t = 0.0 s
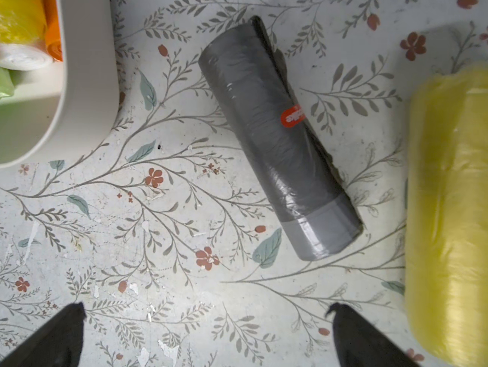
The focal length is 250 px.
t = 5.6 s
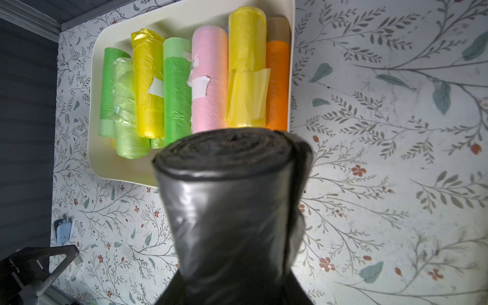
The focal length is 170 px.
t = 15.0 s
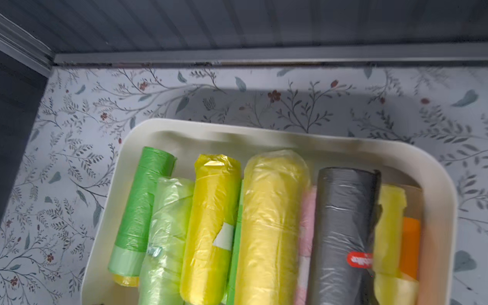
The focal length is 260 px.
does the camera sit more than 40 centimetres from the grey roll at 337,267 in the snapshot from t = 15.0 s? No.
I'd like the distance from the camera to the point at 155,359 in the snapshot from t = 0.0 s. The depth at the point at 155,359 in the snapshot from t = 0.0 s is 21.6 centimetres.
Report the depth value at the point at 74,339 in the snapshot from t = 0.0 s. The camera is separated from the point at 74,339 in the snapshot from t = 0.0 s by 8.4 centimetres.
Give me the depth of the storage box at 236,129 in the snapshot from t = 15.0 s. The distance between the camera and the storage box at 236,129 in the snapshot from t = 15.0 s comes out to 30.1 centimetres.
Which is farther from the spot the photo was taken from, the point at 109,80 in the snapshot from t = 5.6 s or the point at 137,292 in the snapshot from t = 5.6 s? When the point at 109,80 in the snapshot from t = 5.6 s and the point at 137,292 in the snapshot from t = 5.6 s are compared by camera distance, the farther is the point at 137,292 in the snapshot from t = 5.6 s.
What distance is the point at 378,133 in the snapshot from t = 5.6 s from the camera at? The point at 378,133 in the snapshot from t = 5.6 s is at a depth of 21.7 centimetres.
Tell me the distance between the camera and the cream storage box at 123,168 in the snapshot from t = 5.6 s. The cream storage box at 123,168 in the snapshot from t = 5.6 s sits 33.7 centimetres from the camera.
